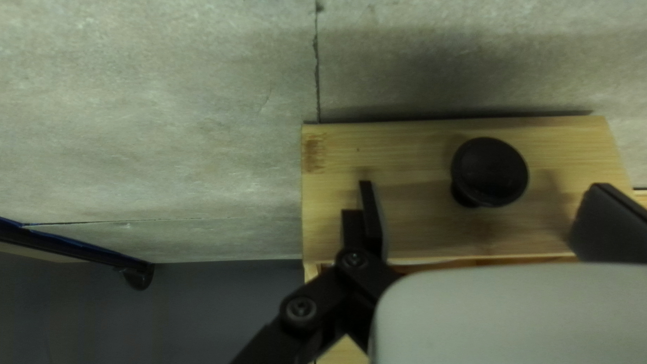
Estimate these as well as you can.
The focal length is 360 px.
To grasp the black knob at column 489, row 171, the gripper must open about 3.3 centimeters.
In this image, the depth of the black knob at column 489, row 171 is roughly 15.8 centimeters.
